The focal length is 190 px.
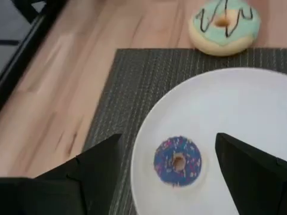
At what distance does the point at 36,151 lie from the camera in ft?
0.82

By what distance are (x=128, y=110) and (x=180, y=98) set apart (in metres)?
0.07

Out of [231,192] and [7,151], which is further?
[7,151]

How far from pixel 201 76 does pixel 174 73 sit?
0.159 ft

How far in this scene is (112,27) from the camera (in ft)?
1.05

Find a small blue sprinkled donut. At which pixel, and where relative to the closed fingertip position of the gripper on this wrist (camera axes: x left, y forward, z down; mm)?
(177, 161), offset (-15, 66, 29)

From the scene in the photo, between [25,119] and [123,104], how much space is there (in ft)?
0.48

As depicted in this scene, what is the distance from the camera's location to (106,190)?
81mm

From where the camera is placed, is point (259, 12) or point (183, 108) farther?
point (259, 12)

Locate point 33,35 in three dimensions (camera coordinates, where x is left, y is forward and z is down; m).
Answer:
(0.188, 0.340, -0.124)

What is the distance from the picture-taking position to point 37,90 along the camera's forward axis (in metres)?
0.30

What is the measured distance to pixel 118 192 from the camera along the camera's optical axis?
0.20m

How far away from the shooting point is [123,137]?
0.734ft

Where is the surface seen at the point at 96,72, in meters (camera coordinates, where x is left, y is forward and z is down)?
(0.068, 0.283, -0.050)

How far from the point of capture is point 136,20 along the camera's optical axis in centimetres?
31.1

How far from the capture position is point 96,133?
0.24 metres

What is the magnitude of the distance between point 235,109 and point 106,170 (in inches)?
6.40

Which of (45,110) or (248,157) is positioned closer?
(248,157)
